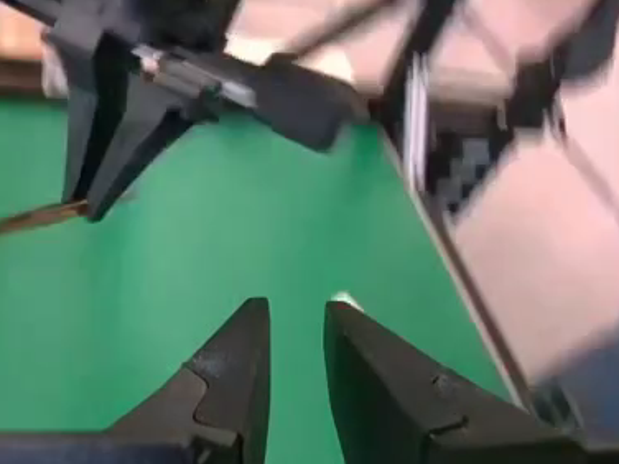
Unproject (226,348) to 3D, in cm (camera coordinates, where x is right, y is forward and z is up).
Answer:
(-1.3, 8.1, -1.8)

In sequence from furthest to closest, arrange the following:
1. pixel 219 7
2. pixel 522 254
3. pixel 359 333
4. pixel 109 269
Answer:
1. pixel 522 254
2. pixel 109 269
3. pixel 219 7
4. pixel 359 333

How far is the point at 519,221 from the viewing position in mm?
2213

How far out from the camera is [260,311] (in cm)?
9.8

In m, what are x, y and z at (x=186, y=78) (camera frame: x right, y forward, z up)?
(-0.051, 0.215, 0.063)

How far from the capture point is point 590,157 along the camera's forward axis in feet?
8.92

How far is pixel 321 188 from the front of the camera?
0.64m

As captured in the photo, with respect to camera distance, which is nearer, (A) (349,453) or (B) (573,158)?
(A) (349,453)

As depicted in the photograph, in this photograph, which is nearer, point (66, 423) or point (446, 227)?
point (66, 423)

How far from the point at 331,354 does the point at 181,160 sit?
52.4 cm

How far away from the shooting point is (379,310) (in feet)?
1.78

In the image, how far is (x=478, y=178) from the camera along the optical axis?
882 millimetres

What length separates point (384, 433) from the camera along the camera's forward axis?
7.4 cm

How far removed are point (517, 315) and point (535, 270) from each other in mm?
265

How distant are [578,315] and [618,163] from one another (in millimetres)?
1148

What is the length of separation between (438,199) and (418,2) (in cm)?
34.6

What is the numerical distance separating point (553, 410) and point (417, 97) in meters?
0.40

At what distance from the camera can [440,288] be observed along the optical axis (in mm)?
589

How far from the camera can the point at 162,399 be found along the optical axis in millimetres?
64

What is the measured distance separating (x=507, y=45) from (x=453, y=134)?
2.59 metres

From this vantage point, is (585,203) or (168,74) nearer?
(168,74)

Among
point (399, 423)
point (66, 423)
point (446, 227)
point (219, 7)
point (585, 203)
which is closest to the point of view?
point (399, 423)

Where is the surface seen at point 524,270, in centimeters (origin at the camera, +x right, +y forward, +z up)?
(76.9, 202.7, -14.0)
